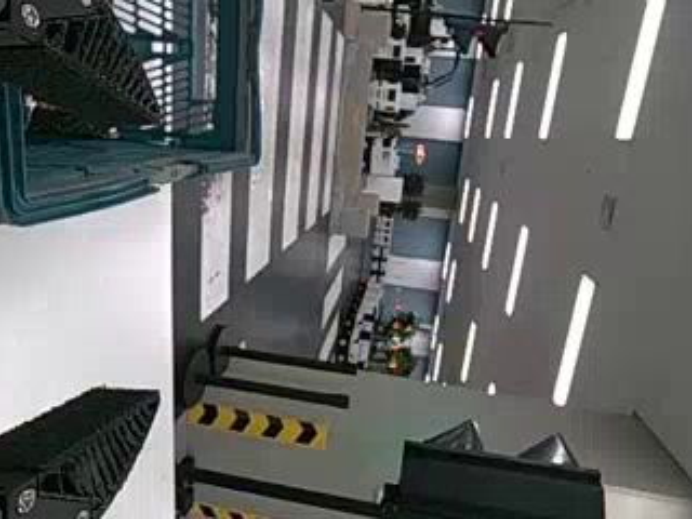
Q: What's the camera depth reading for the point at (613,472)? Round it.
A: About 8 ft
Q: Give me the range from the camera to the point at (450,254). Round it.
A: About 41 ft
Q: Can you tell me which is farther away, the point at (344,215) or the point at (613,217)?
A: The point at (344,215)
